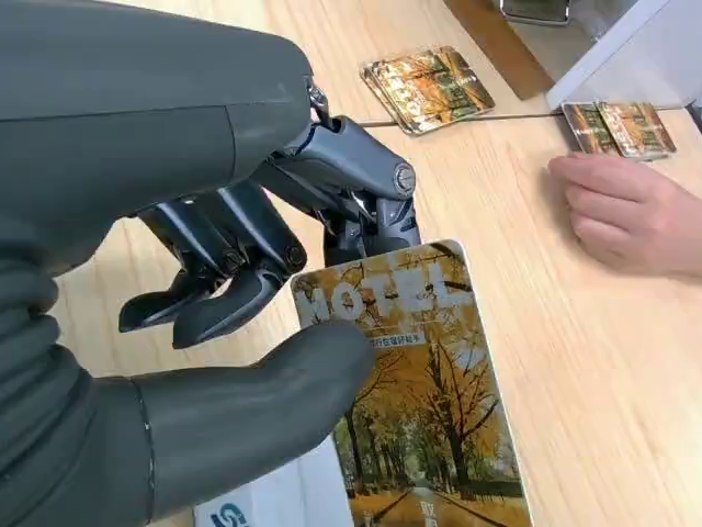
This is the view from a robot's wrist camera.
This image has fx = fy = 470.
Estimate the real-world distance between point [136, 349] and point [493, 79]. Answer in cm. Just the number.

32.2

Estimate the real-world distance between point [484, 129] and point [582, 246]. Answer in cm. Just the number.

11.2

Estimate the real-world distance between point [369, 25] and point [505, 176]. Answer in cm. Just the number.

14.9

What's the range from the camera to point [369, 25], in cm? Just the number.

34.5

